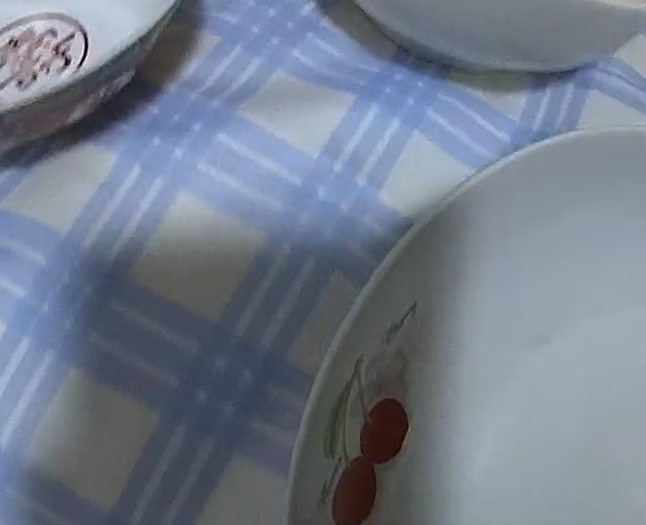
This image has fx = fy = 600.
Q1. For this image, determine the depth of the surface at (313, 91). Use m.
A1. 0.193 m

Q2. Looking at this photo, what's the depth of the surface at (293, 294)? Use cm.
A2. 16.6 cm

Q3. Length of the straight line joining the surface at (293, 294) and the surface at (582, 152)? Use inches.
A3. 3.3 in

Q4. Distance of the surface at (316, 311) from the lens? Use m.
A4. 0.165 m

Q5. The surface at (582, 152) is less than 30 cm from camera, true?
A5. yes

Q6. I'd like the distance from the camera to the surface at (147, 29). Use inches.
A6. 5.5 in

